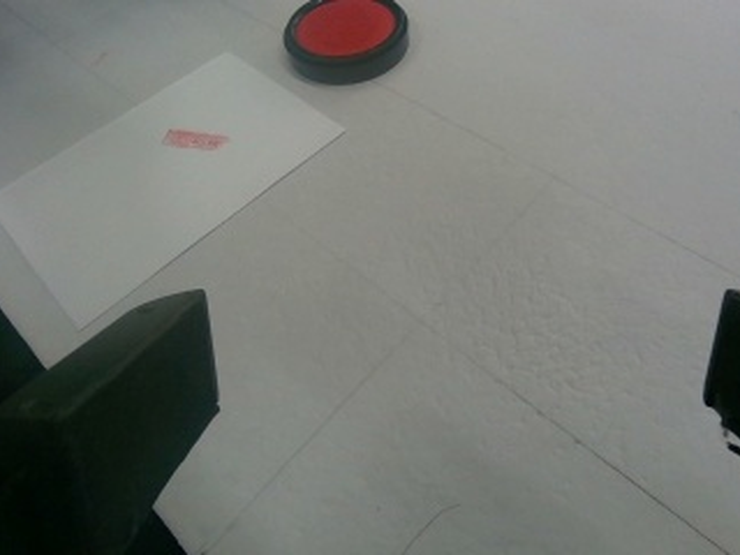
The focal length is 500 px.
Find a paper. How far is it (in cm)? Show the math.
Position in the image: (144, 197)
Opposite edges: (31, 265), (276, 84)
Size in pixels = sqrt((276 - 31)^2 + (265 - 84)^2) = 305 px
Real size: about 14.7 cm
Distance = focal length * real size / size in pixels = 500 * 14.7 / 305 = 24.1 cm
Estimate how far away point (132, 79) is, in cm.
28.3
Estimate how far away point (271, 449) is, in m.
0.171
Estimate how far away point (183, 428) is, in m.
0.083
